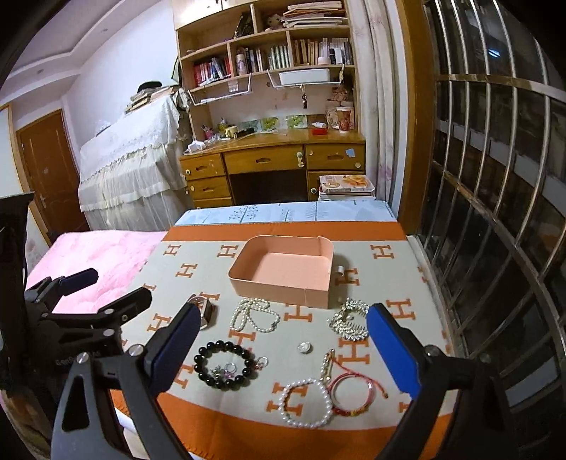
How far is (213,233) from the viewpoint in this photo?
0.566 m

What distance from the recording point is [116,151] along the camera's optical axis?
1.301m

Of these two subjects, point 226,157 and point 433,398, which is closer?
point 433,398

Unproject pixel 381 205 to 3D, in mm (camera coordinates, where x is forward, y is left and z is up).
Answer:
(574, -284, 110)

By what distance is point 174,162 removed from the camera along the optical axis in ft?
4.378

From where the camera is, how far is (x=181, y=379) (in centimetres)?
25.7

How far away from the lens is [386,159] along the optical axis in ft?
3.294

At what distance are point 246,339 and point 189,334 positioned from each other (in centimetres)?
24.1

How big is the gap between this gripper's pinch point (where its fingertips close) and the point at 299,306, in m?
0.234

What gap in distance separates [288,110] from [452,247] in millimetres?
1439

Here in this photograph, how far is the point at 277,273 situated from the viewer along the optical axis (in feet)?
1.372

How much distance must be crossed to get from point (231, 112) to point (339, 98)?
33.44 inches

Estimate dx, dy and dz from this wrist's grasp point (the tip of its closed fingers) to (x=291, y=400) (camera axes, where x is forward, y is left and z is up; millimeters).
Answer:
(99, -10, -167)

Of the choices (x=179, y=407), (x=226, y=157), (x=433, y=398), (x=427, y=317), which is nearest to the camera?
(x=433, y=398)

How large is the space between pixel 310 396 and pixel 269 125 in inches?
68.13

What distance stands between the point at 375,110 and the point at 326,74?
40.7 centimetres

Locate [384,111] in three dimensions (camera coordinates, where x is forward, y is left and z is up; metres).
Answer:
(0.845, -0.505, 0.661)

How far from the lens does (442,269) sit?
0.697 meters

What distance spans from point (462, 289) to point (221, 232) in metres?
0.790

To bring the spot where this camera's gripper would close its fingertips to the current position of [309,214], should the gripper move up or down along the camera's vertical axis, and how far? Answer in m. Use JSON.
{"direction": "up", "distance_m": 0.115}

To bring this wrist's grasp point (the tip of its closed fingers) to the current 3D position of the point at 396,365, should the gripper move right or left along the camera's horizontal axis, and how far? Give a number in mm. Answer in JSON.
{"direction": "right", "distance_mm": 49}

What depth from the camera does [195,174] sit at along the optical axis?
1.314 m

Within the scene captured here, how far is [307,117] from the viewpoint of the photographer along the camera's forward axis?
1438mm

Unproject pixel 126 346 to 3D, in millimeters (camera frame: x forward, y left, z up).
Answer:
(301, 305, -200)

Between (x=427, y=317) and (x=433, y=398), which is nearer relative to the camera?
(x=433, y=398)

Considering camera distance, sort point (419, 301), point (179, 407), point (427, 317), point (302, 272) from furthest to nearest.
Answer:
point (302, 272)
point (419, 301)
point (427, 317)
point (179, 407)

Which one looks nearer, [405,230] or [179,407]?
[179,407]
